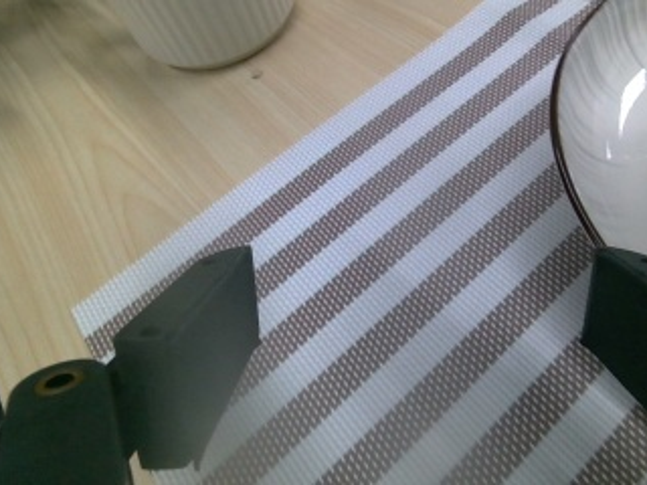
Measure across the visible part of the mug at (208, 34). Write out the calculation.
Real span ~ 6.6 cm
Edge pixels: (132, 34), (278, 34)
Span in the image = 278 - 132 = 146 px
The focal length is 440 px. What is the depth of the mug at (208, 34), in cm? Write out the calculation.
Distance = focal length * real span / span in the image = 440 * 6.6 / 146 = 19.9 cm
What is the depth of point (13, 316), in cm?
16.5
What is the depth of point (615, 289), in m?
0.086
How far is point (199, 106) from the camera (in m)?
0.206
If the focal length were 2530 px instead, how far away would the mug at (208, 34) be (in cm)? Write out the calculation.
Distance = focal length * real span / span in the image = 2530 * 6.6 / 146 = 114.4 cm
